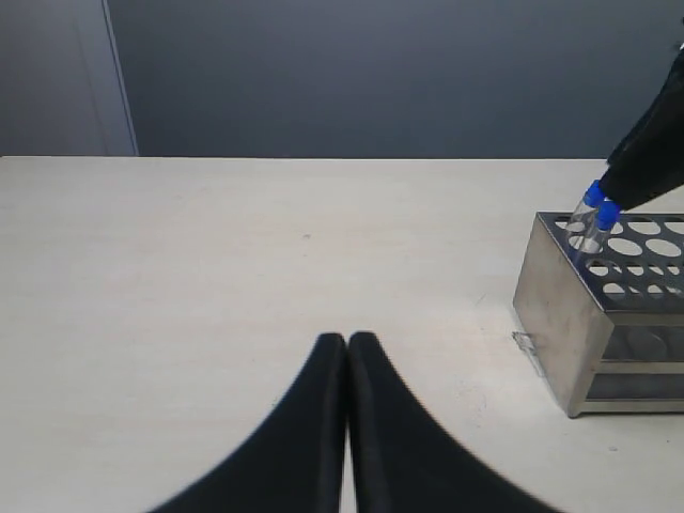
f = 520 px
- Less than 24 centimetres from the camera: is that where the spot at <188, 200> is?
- no
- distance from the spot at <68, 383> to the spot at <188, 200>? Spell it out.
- twenty-seven centimetres
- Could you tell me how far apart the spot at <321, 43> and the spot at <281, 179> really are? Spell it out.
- thirty-seven centimetres
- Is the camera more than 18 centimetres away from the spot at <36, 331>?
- yes
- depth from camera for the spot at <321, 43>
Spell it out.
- ninety-one centimetres
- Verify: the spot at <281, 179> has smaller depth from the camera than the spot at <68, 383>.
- no
